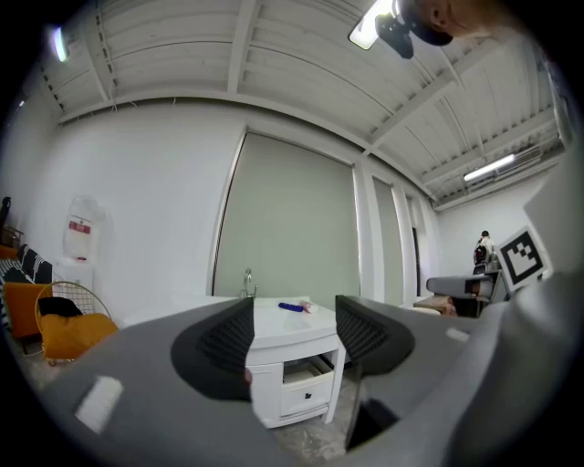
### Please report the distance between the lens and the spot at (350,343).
0.069 metres.

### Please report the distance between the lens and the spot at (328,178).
1.597 metres.

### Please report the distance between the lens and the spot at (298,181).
1.420 metres.

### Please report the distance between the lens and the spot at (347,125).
1.458 metres.

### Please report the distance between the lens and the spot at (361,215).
1.594 metres.

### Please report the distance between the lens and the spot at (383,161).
1.916 metres.

